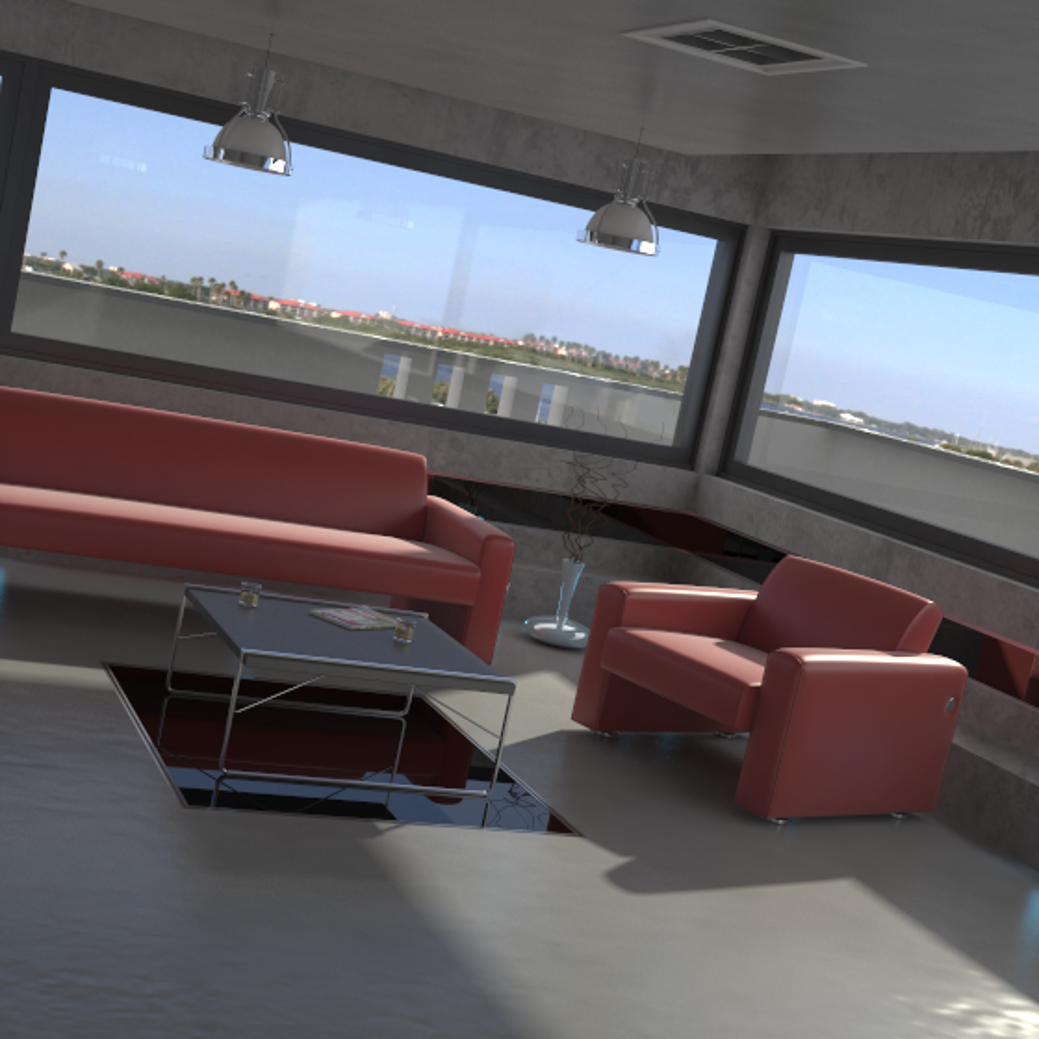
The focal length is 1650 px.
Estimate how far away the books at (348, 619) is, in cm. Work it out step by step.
Endpoints: (312, 616), (391, 616)
Real span: about 30.4 cm
Span in pixels = 391 - 312 = 79 px
Distance from the camera = focal length * real span / span in pixels = 1650 * 30.4 / 79 = 634.9 cm
